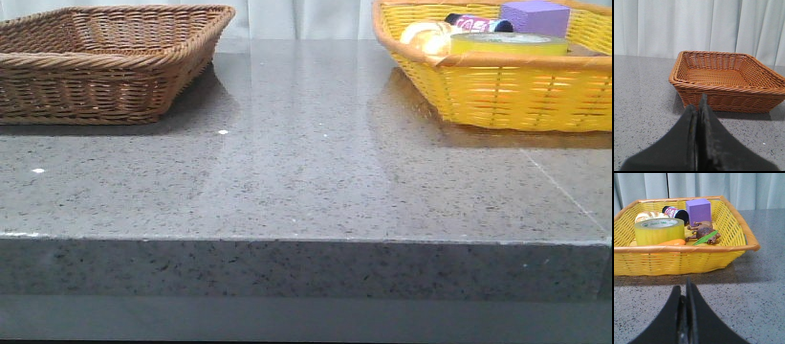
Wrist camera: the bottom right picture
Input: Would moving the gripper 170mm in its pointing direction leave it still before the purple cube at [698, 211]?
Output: Yep
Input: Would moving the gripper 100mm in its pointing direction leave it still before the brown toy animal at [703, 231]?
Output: Yep
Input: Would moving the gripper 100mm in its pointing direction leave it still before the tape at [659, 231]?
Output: Yep
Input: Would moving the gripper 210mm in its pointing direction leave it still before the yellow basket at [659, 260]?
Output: Nope
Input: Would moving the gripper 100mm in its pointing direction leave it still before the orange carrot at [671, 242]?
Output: Yep
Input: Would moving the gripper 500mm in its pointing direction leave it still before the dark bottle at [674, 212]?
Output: Nope
